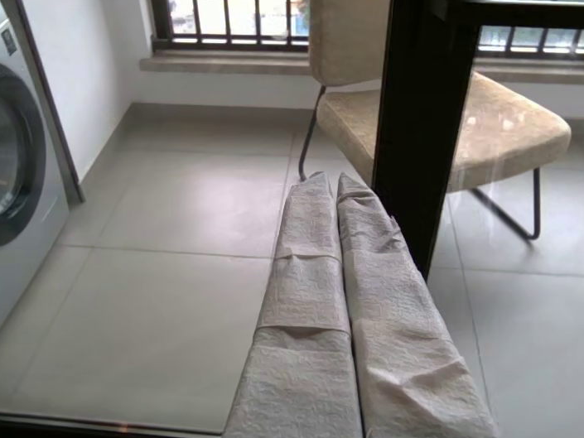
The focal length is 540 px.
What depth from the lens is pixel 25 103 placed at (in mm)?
1466

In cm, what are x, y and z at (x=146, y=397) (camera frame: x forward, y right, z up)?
(133.1, -36.3, -44.7)

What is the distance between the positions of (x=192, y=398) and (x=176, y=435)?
17.8cm

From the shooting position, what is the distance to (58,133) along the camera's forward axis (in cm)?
168.3

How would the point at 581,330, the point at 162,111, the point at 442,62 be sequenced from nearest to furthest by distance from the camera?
the point at 442,62
the point at 581,330
the point at 162,111

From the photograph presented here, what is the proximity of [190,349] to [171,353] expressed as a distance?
0.173ft

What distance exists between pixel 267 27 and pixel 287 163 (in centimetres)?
56.9

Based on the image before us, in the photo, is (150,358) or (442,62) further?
(150,358)

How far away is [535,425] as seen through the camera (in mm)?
1250

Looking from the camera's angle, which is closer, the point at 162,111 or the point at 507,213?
the point at 507,213

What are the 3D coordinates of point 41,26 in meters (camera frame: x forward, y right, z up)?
(1.600, -0.743, 0.571)

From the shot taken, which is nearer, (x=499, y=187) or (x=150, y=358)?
(x=150, y=358)

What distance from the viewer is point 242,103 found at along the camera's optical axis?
220.3 cm

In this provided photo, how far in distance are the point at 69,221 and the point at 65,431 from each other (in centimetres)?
82.7

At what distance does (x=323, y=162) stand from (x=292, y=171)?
120 millimetres

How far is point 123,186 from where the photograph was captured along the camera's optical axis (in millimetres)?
1934

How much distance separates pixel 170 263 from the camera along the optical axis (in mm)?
1659

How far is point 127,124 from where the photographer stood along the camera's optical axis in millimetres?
2198

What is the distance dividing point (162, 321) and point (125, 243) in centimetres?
35.5

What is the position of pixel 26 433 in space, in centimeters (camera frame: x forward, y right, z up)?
(117.2, -58.7, -47.5)

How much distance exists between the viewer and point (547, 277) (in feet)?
5.195

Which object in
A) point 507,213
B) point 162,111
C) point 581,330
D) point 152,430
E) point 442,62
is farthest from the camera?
point 162,111

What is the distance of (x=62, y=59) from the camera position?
1.722m
